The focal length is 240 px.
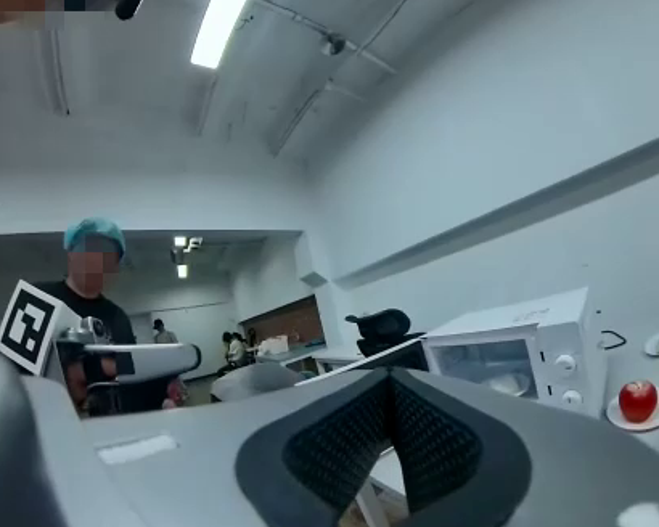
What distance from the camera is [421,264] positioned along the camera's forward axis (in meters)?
1.915

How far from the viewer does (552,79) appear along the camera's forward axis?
775 millimetres

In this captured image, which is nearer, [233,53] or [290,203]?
[233,53]

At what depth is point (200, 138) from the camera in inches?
99.15

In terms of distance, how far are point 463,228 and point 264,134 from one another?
8.357 ft

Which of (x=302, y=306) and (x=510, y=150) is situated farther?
(x=302, y=306)

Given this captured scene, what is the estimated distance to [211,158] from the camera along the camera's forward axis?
255.2 centimetres

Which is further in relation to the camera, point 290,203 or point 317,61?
point 290,203

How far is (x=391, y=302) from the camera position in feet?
7.399

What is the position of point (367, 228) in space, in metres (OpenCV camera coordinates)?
(0.345, -0.324, 2.249)

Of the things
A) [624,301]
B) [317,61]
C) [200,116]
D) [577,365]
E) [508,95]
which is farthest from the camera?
[200,116]

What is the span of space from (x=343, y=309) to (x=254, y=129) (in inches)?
91.69

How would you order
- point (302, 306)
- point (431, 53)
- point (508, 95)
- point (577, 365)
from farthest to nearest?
point (302, 306)
point (431, 53)
point (508, 95)
point (577, 365)

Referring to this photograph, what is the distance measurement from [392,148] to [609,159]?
1580 mm

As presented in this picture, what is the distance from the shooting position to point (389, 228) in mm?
2001

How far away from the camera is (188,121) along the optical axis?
2.454 metres

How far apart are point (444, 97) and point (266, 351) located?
3.658m

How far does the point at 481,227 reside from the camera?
4.716ft

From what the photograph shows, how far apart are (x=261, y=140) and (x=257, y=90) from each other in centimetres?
75.7

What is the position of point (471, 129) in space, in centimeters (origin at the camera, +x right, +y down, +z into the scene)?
(88.9, -89.8, 127.1)

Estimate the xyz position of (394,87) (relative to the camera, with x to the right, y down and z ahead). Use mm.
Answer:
(494, -1565, 1802)

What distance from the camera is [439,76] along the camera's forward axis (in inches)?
55.71

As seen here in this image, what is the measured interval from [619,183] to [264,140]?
3.443m
